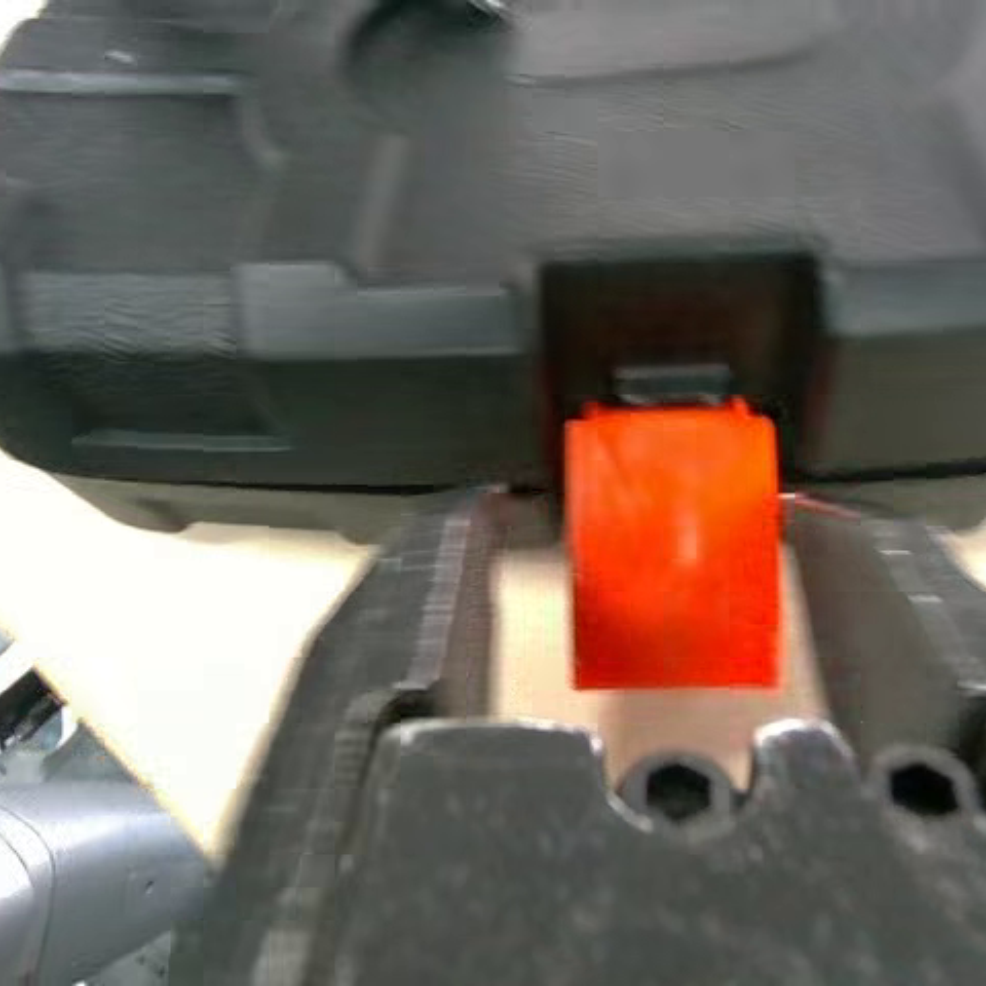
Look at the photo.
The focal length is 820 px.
Estimate the distance between the camera and the orange latch. I need it in millimeters. -> 105 mm
the orange latch how wide
I need it in millimeters. -> 27 mm
